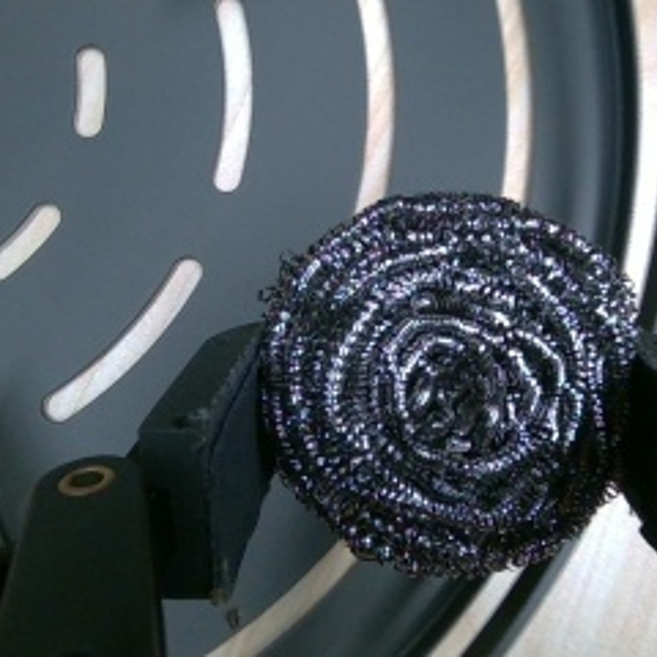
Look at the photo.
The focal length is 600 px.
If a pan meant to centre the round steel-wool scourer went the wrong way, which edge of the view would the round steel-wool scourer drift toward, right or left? right
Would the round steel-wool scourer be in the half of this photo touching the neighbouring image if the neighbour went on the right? yes
